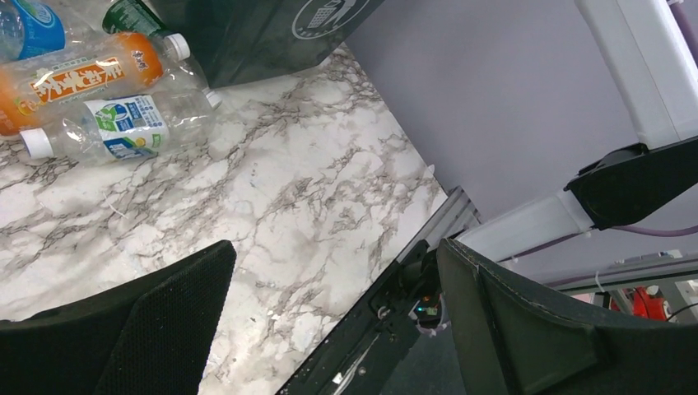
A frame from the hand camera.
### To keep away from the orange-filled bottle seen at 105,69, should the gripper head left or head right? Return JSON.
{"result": "right"}

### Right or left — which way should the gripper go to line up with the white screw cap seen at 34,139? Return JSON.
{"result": "left"}

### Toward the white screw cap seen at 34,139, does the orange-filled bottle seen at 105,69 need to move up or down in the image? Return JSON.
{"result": "down"}

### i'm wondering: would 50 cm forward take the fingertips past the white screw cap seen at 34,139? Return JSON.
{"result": true}

